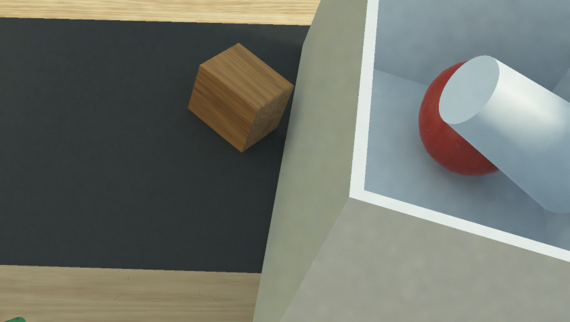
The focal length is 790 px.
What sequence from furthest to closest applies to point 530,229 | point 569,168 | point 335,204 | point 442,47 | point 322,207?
1. point 442,47
2. point 530,229
3. point 569,168
4. point 322,207
5. point 335,204

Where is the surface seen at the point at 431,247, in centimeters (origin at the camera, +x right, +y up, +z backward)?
(5.7, -3.4, -31.0)

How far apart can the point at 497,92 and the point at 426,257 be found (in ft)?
0.532

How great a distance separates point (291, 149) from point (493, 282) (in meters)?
0.206

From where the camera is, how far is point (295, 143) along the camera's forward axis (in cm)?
49.1

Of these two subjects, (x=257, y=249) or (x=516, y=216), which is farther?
(x=516, y=216)

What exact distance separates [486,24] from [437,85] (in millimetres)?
78

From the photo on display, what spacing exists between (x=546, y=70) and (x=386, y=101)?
0.124m

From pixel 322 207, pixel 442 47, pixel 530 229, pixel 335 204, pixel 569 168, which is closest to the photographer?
pixel 335 204

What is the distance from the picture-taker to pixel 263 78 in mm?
520

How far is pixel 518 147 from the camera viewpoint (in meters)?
0.459

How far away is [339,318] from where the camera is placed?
353 mm

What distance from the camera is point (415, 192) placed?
547 millimetres

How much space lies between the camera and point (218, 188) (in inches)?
19.85

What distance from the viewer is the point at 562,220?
0.541 m

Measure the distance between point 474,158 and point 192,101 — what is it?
0.192 m

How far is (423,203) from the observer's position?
0.542 m

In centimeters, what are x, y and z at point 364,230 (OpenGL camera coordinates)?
(3.1, -2.7, -30.7)

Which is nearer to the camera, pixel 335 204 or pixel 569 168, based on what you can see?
pixel 335 204

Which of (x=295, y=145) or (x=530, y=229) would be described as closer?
(x=295, y=145)

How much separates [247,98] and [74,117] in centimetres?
11.2

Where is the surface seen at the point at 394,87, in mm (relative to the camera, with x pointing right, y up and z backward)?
(85, 57, -616)

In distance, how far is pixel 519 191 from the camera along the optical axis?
1.897ft
